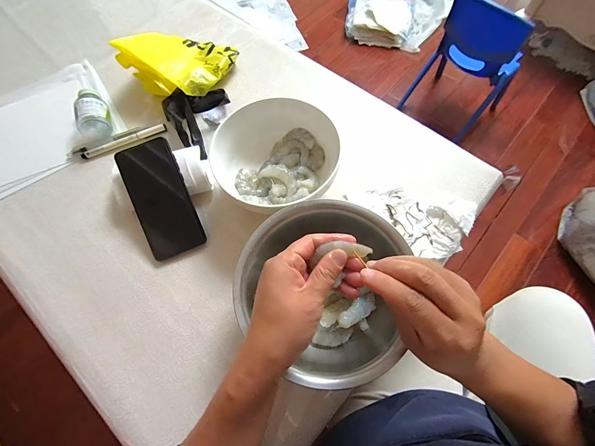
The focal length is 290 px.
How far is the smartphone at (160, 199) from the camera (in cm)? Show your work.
Edges: (139, 144), (183, 253)
Real size parallel to the image plane: about 16.7 cm
Size in the image = sqrt((183 - 139)^2 + (253 - 144)^2) = 118 px
Depth = focal length * real size / size in the image = 290 * 16.7 / 118 = 41.0 cm
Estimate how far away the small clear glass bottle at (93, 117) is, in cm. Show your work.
Edges: (93, 90), (93, 140)
Real size parallel to the image plane: about 8.4 cm
Size in the image = 140 - 90 = 50 px
Depth = focal length * real size / size in the image = 290 * 8.4 / 50 = 48.7 cm
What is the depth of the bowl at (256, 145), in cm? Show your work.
Edges: (208, 156), (340, 156)
Real size parallel to the image plane: about 19.1 cm
Size in the image = 340 - 208 = 132 px
Depth = focal length * real size / size in the image = 290 * 19.1 / 132 = 42.0 cm
